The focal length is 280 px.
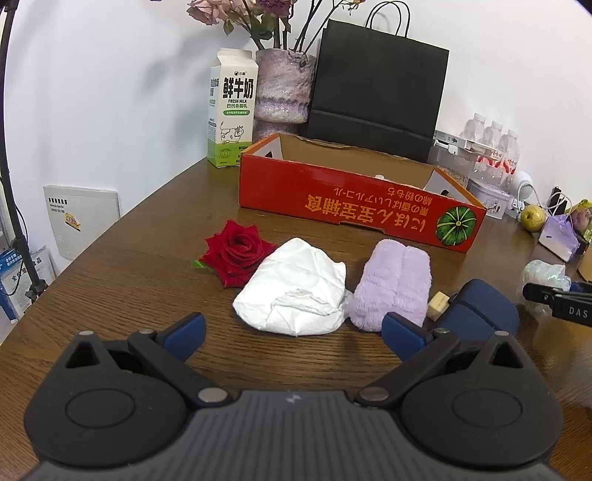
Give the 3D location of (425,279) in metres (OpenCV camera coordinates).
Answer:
(0.102, 0.025, 0.198)

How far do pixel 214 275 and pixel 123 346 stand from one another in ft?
0.500

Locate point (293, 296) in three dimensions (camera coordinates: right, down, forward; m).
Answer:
(-0.001, 0.033, 0.181)

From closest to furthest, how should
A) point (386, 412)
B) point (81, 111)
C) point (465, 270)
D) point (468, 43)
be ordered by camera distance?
point (386, 412)
point (465, 270)
point (468, 43)
point (81, 111)

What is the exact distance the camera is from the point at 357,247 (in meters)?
0.305

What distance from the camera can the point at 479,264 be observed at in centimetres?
31.8

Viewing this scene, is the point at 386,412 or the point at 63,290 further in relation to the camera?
the point at 63,290

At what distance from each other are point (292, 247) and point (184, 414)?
0.650 feet

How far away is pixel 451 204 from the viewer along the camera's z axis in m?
0.303

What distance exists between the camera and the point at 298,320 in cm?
17.1

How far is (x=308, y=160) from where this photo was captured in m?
0.525

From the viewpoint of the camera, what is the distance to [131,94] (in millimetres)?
569

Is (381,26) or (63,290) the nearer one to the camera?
(63,290)

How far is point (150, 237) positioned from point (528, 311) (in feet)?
1.459

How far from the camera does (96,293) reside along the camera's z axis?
18.5 centimetres

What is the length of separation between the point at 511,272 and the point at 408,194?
0.209 meters

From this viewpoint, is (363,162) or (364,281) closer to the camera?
(364,281)

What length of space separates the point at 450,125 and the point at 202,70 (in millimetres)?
626

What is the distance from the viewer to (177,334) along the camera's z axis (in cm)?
10.2

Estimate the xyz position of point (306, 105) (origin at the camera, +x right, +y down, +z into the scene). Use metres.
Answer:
(0.023, -0.277, 0.492)

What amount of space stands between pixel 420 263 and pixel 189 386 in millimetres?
202

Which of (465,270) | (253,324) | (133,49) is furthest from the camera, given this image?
(133,49)

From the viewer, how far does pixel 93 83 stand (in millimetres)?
541
